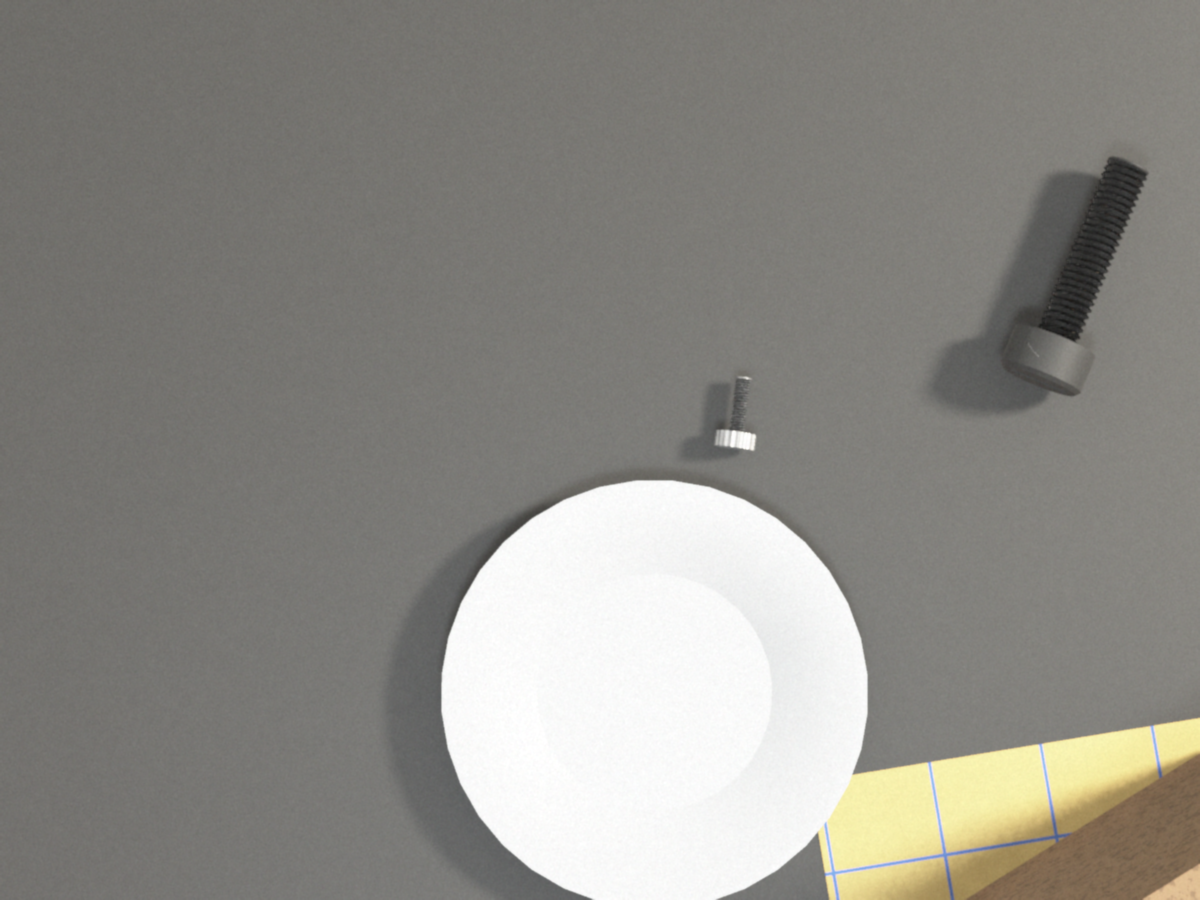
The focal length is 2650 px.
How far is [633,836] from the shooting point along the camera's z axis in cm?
93.5

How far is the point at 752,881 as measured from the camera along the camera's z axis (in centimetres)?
92.6

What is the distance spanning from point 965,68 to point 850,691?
22.9 cm

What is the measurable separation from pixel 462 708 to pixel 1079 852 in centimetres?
21.9

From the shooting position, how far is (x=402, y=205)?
958 mm

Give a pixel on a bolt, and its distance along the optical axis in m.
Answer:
[1077,288], 0.931 m

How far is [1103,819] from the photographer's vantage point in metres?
0.930

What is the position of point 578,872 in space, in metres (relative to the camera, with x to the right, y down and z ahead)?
(-0.008, 0.148, 0.928)

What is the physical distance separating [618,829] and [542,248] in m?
0.210

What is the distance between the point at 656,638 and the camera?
94.4cm

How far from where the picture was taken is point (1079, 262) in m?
0.932

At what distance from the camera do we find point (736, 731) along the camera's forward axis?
3.088 ft

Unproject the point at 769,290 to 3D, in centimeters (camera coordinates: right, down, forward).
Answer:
(6.1, -5.8, 95.5)

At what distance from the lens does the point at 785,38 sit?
0.960 metres

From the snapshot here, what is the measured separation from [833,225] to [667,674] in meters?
0.172
